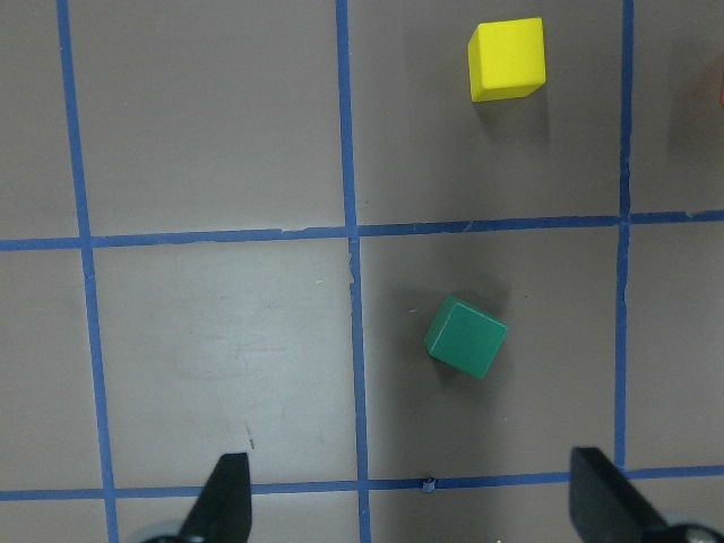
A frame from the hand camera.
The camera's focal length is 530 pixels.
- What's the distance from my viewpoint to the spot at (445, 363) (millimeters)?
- Approximately 496 mm.
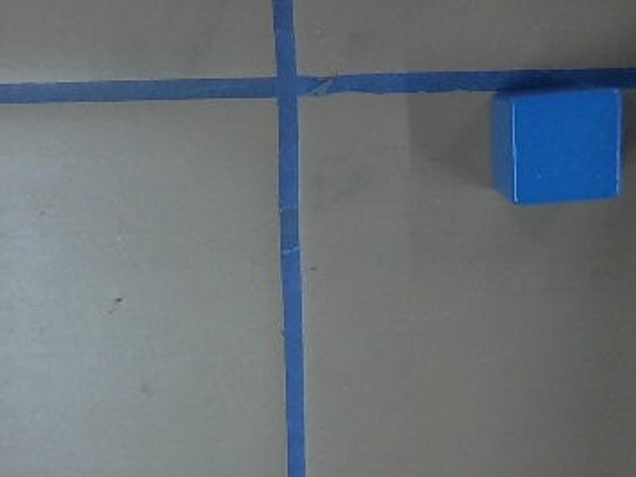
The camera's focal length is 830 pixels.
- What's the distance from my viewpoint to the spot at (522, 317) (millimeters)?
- Approximately 447 mm.
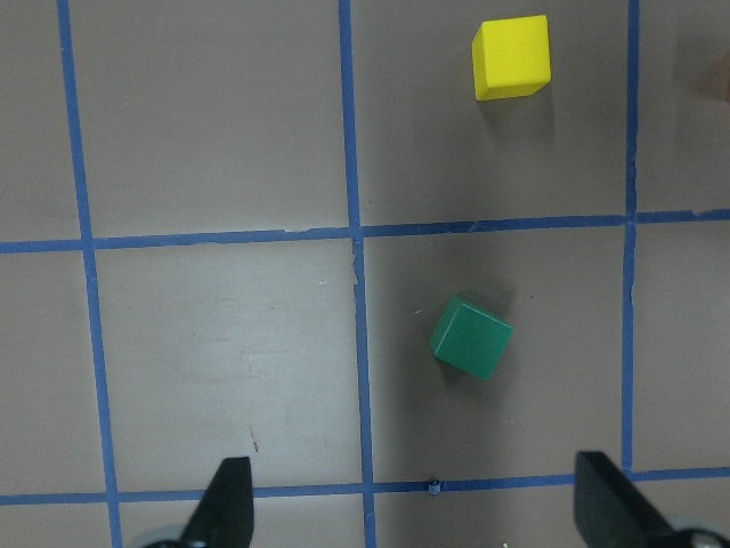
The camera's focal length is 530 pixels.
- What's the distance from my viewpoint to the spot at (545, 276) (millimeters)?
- Approximately 479 mm.
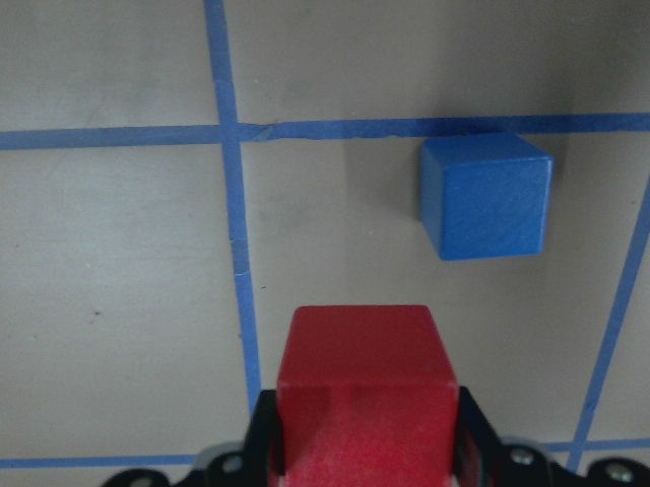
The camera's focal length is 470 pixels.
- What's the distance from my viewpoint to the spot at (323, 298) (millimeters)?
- Approximately 294 mm.
